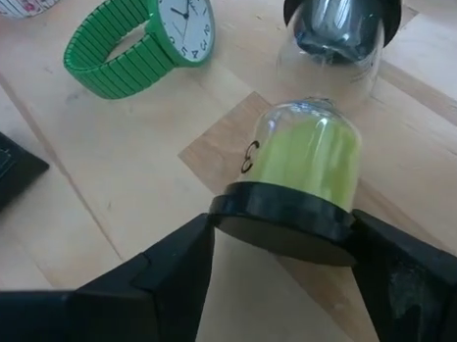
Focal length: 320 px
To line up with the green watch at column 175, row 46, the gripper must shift left.
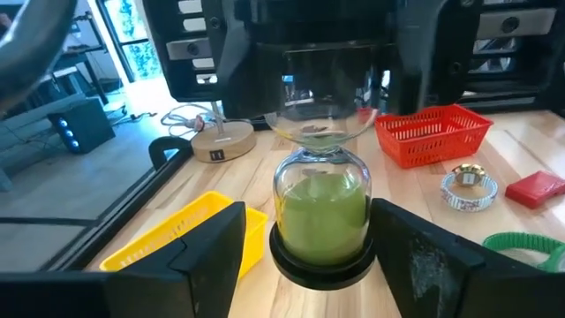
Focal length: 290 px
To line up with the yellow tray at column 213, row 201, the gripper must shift left.
